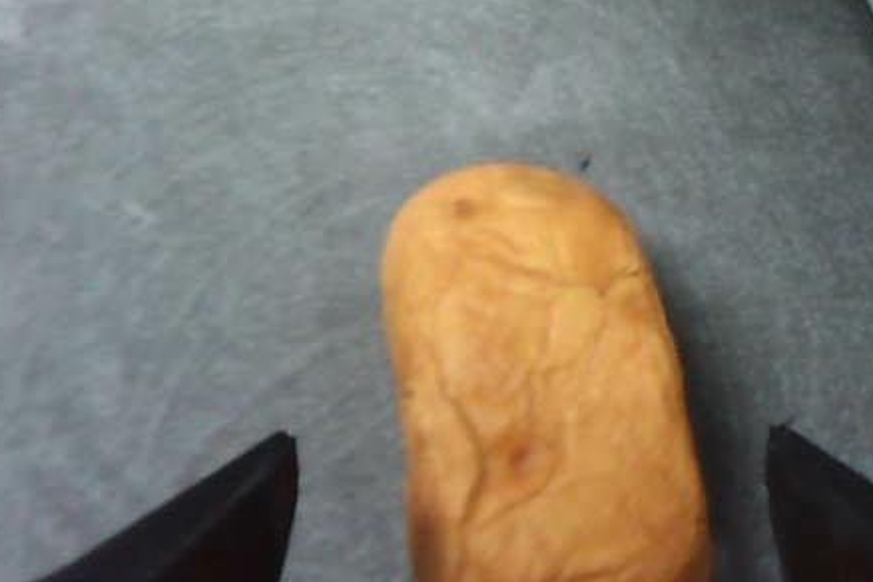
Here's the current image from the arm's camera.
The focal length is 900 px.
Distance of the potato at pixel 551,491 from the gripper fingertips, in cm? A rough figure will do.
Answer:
1
